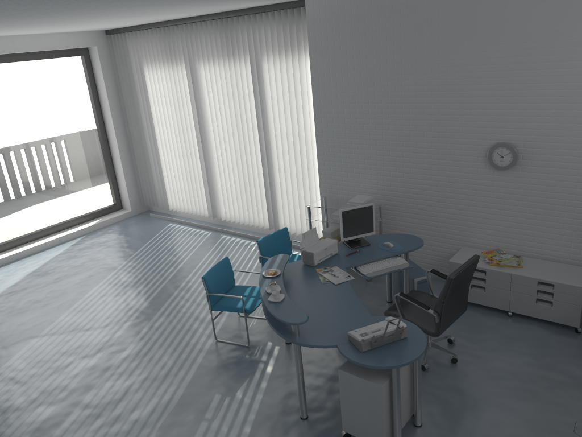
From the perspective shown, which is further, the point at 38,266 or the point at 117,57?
the point at 117,57

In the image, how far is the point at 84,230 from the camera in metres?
8.55

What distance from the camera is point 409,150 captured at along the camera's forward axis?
221 inches

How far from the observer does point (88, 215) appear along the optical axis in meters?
8.84

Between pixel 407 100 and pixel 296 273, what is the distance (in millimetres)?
2293

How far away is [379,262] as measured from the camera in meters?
4.78

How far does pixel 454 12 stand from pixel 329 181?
243cm

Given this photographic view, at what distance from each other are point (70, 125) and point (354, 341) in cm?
690

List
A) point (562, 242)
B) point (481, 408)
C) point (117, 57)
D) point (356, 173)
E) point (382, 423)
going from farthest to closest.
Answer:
point (117, 57) → point (356, 173) → point (562, 242) → point (481, 408) → point (382, 423)

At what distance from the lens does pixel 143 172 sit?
29.5 ft

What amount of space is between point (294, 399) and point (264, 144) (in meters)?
3.89

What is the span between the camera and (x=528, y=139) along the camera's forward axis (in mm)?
4798

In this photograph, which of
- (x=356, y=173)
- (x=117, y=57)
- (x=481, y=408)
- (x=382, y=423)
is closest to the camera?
(x=382, y=423)

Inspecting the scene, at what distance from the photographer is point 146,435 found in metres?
3.92

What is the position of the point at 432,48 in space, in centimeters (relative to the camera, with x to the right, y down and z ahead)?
(143, -172, 508)

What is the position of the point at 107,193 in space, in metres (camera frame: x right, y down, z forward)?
(-3.34, -0.45, 9.16)

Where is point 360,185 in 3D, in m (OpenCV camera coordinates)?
(0.84, -0.41, 6.16)

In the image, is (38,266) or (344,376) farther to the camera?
(38,266)

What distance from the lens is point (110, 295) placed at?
629 centimetres

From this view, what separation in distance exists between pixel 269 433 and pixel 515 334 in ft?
8.16

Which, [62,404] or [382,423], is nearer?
[382,423]

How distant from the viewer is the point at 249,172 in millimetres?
7350

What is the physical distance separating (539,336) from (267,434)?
2.66 meters
